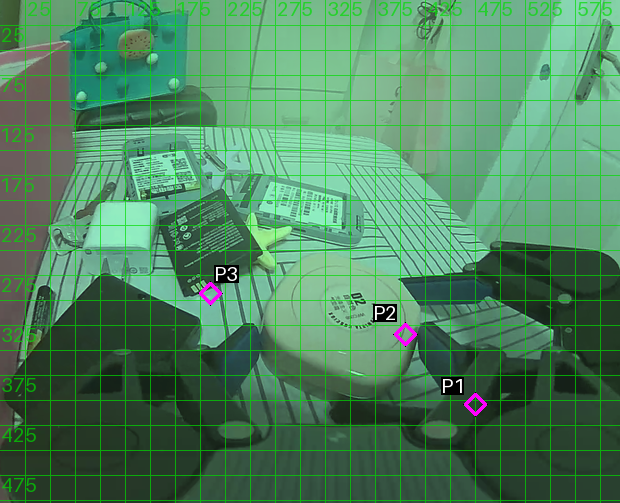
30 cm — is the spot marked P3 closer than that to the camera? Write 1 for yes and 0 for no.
1
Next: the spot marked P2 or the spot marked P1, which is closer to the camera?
spot marked P1
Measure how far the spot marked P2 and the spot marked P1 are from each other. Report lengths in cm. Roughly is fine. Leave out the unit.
9
